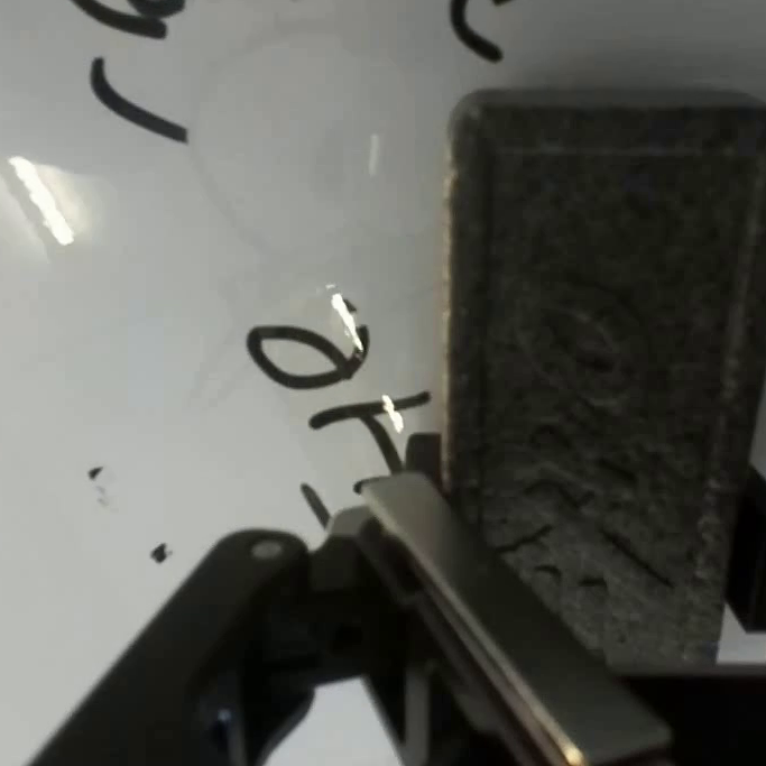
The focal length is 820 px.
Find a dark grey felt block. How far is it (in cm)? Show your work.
Location: (621, 192)
Opposite edges: (446, 375), (761, 383)
Size in pixels = √((761 - 446)² + (383 - 375)²) = 315 px
Real size ≈ 4.9 cm
Distance = focal length · real size / size in pixels = 820 · 4.9 / 315 = 12.8 cm
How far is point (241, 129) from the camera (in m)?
0.15
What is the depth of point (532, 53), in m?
0.14
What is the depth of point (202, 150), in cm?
15.7
